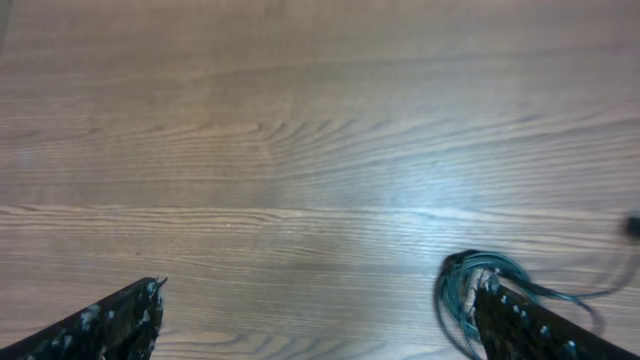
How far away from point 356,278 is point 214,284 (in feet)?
0.621

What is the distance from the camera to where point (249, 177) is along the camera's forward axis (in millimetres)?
453

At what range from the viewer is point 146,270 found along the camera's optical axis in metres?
0.450

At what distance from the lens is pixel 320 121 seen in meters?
0.454

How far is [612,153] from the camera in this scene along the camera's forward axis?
0.395 meters

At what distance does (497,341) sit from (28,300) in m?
0.620

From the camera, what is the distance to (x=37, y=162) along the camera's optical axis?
50.7cm

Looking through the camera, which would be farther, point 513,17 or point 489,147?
point 513,17

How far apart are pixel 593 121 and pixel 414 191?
0.787 ft

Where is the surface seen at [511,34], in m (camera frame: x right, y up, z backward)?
(0.260, 0.200, -0.440)

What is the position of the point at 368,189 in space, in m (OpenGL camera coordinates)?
(0.062, -0.011, -0.428)

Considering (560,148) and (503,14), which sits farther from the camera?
(503,14)

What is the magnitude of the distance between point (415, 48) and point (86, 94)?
51.6 cm

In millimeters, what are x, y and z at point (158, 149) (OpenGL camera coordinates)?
(-242, 47, -482)

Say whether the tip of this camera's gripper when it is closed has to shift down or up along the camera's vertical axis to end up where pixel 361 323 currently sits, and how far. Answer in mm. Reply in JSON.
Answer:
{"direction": "down", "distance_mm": 142}

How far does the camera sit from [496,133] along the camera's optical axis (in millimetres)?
418

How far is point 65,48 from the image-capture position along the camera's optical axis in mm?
540

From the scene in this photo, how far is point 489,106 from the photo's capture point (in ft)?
1.397

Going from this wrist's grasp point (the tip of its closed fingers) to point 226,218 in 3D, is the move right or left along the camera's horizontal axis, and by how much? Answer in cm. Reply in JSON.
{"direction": "left", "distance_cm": 13.0}

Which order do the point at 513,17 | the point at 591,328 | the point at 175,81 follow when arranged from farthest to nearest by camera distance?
the point at 175,81
the point at 513,17
the point at 591,328

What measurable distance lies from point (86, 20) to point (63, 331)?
667 mm

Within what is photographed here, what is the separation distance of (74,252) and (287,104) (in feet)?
1.243

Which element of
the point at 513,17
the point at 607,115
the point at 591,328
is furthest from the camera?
the point at 513,17

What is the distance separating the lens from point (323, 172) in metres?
0.441

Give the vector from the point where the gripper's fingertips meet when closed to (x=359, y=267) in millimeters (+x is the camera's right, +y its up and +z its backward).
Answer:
(49, -76, -317)

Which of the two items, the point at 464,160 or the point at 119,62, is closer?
the point at 464,160

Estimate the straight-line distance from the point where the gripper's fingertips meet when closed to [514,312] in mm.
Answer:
51
